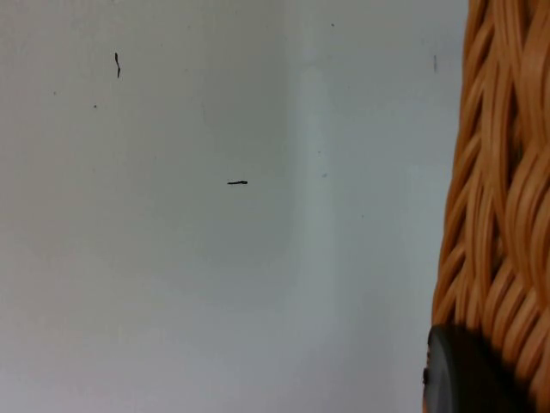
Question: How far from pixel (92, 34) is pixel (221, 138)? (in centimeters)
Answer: 9.6 cm.

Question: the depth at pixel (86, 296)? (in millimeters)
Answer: 323 mm.

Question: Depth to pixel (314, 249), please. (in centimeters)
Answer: 39.2 cm.

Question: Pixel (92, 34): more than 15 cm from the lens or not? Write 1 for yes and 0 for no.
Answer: 1

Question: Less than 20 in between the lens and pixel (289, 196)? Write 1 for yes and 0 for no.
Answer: 1

